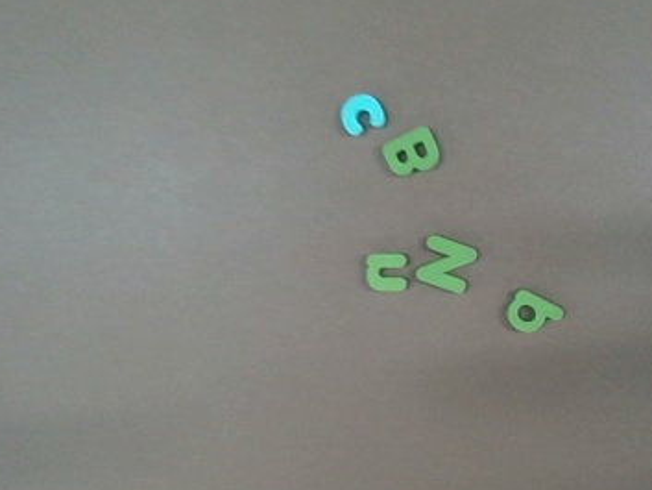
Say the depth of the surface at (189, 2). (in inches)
17.8in.
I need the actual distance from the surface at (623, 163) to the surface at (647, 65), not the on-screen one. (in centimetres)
6.1cm.
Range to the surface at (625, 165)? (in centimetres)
43.2cm.
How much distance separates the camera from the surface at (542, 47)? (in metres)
0.433m.
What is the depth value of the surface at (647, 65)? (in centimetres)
42.8cm.
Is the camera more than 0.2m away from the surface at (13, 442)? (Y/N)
Y.
